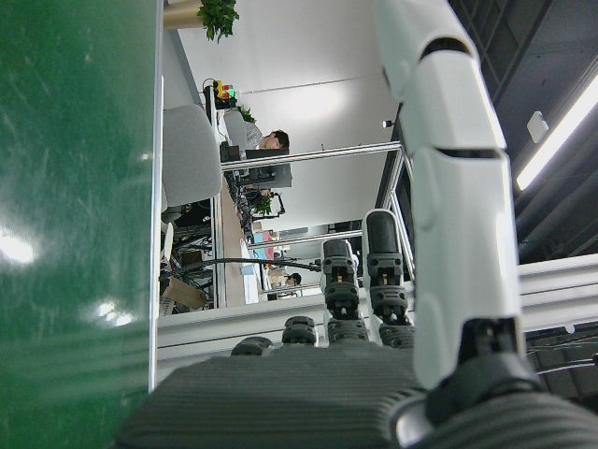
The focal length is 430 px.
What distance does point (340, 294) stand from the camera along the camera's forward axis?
222mm

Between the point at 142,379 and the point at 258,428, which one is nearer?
the point at 258,428

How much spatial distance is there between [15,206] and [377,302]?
0.545 feet

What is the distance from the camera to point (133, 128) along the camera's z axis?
1.003 ft

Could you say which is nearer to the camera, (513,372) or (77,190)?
(513,372)

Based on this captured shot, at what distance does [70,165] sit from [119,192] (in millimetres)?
59

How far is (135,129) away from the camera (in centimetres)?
31.3

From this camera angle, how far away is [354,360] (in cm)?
8.5

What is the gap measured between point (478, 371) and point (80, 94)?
0.758ft

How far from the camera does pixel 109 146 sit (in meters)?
0.255

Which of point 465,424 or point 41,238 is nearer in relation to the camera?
point 465,424

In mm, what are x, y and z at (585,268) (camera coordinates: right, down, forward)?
(288, 42, 436)

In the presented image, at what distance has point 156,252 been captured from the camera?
1.058ft

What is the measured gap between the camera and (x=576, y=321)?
1.396ft

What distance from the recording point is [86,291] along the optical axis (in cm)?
20.2

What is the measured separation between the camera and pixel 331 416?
6.9 centimetres

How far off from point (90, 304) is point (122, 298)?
0.042m

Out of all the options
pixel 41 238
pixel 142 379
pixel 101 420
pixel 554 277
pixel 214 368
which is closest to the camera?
pixel 214 368

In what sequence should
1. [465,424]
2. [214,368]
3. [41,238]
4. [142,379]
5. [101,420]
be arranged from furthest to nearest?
[142,379] → [101,420] → [41,238] → [214,368] → [465,424]

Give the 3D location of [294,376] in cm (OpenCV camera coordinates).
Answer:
(-0.1, 2.8, 8.0)

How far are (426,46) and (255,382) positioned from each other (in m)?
0.073

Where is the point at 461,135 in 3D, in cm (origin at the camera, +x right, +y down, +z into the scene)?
(2.9, -1.6, 7.7)
